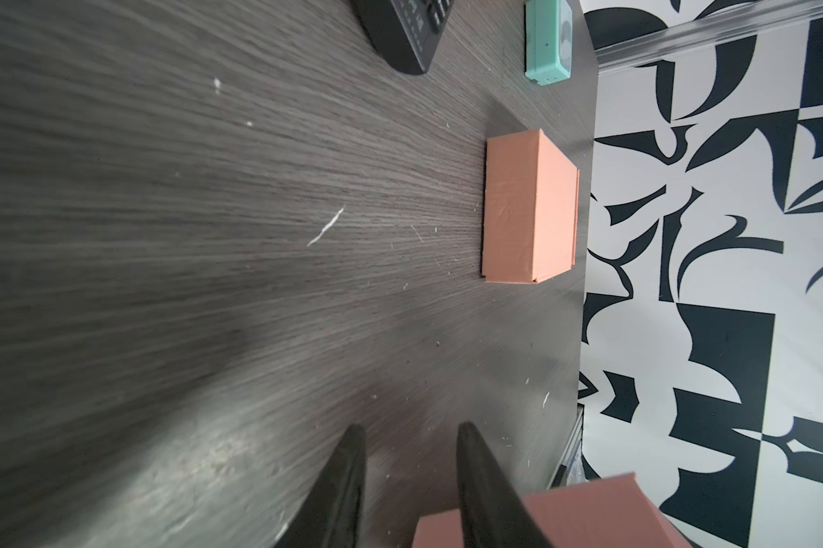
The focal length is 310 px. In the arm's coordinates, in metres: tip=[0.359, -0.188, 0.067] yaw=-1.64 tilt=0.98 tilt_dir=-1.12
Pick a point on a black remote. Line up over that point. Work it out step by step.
Black remote: at (402, 24)
Where the gripper would land: (300, 395)
Gap right in the image ≈ 0.029 m
Gap up in the image ≈ 0.140 m
Image right, in the arm's axes = (cos(yaw), sin(yaw)) = (cos(-1.64), sin(-1.64)) = (-0.069, -0.998)
Image up, in the arm's axes = (-sin(yaw), cos(yaw)) = (0.998, -0.069)
Move = gap right · image right + gap up · image up = 0.029 · (-0.069, -0.998) + 0.140 · (0.998, -0.069) = (0.138, -0.039) m
New position = tip + move = (0.359, -0.188) + (0.138, -0.039) = (0.497, -0.227) m
Length of the move = √(0.138² + (-0.039)²) = 0.143 m
Already lined up (within 0.02 m)? 0.143 ≥ 0.02, so no
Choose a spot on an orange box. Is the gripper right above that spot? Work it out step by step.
Orange box: at (532, 178)
Where the gripper would land: (300, 395)
Gap right in the image ≈ 0.157 m
Gap up in the image ≈ 0.102 m
Image right, in the arm's axes = (cos(yaw), sin(yaw)) = (cos(-1.64), sin(-1.64)) = (-0.069, -0.998)
Image up, in the arm's axes = (-sin(yaw), cos(yaw)) = (0.998, -0.069)
Move = gap right · image right + gap up · image up = 0.157 · (-0.069, -0.998) + 0.102 · (0.998, -0.069) = (0.091, -0.164) m
New position = tip + move = (0.359, -0.188) + (0.091, -0.164) = (0.450, -0.352) m
Length of the move = √(0.091² + (-0.164)²) = 0.188 m
Lined up (within 0.02 m)? 0.188 ≥ 0.02, so no
